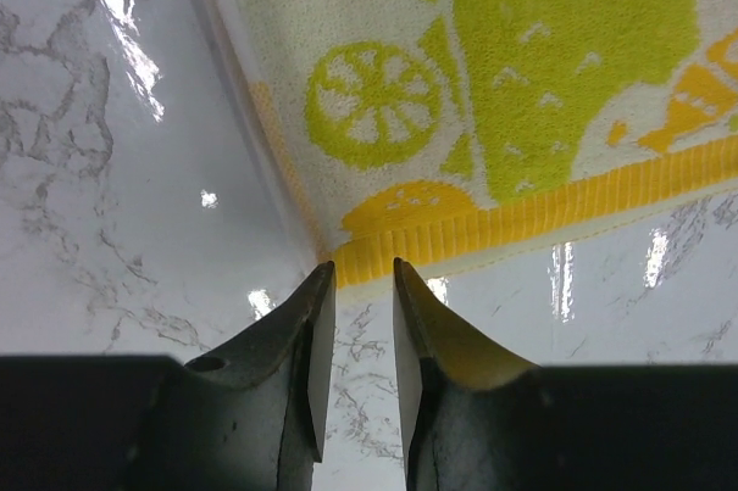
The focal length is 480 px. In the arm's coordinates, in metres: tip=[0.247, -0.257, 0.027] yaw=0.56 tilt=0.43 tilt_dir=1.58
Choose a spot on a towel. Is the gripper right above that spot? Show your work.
Towel: at (477, 91)
Spot straight below the gripper: (352, 252)
Gap right in the image ≈ 0.037 m
Gap up in the image ≈ 0.053 m
Image right, in the arm's axes = (cos(yaw), sin(yaw)) = (cos(0.56), sin(0.56)) = (0.847, 0.531)
Image up, in the arm's axes = (-sin(yaw), cos(yaw)) = (-0.531, 0.847)
Move = gap right × image right + gap up × image up = 0.037 × (0.847, 0.531) + 0.053 × (-0.531, 0.847) = (0.003, 0.065) m
Target = tip + move = (0.247, -0.257) + (0.003, 0.065) = (0.250, -0.192) m
Length of the move = √(0.003² + 0.065²) = 0.065 m
Lined up (within 0.02 m)? 0.065 ≥ 0.02, so no
